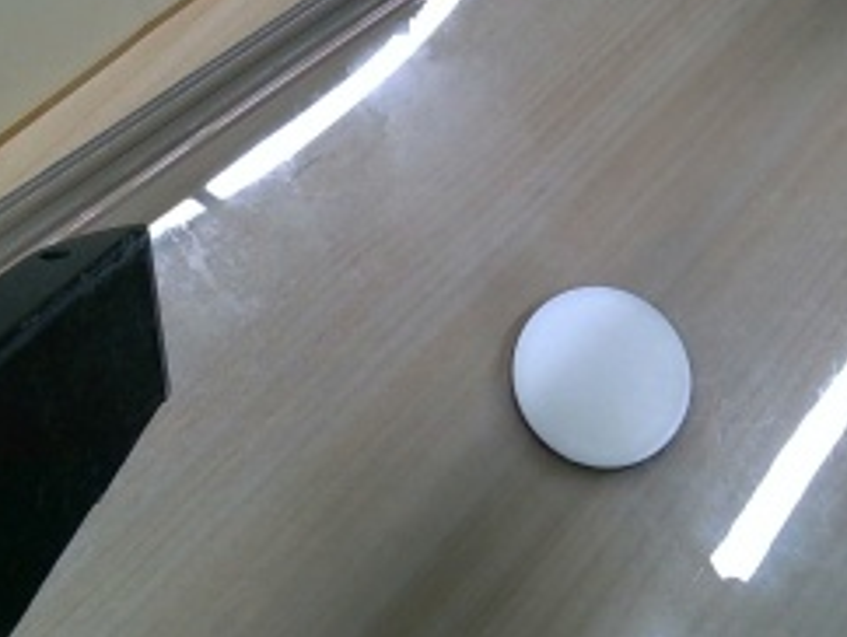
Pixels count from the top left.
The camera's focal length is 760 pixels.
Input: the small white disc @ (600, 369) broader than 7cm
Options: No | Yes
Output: No
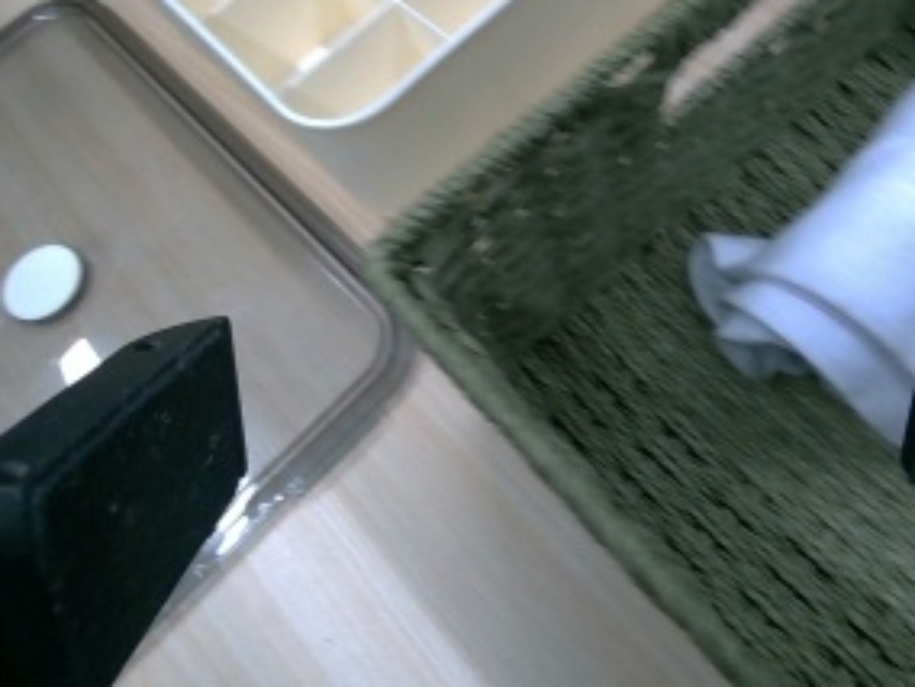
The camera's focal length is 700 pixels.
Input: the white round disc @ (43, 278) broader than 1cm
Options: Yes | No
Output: Yes
